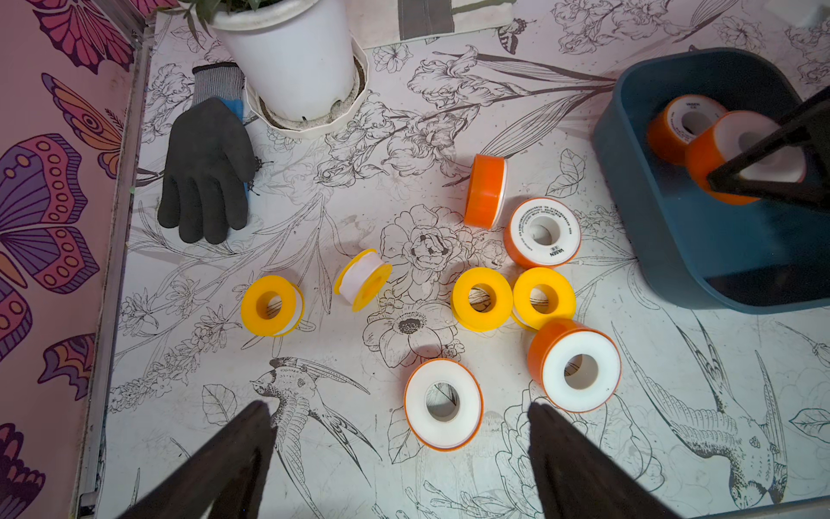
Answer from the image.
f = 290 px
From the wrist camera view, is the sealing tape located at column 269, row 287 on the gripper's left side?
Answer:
Yes
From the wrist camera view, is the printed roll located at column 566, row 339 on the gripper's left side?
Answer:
No
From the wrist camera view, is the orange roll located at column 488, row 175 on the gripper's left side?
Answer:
No
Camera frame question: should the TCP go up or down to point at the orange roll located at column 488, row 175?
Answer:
Up
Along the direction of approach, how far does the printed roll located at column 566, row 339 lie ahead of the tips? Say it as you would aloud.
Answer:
Five inches
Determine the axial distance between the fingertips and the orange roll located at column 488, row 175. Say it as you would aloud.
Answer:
Nine inches
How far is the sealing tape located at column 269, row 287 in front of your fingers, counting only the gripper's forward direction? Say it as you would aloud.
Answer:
Eight inches
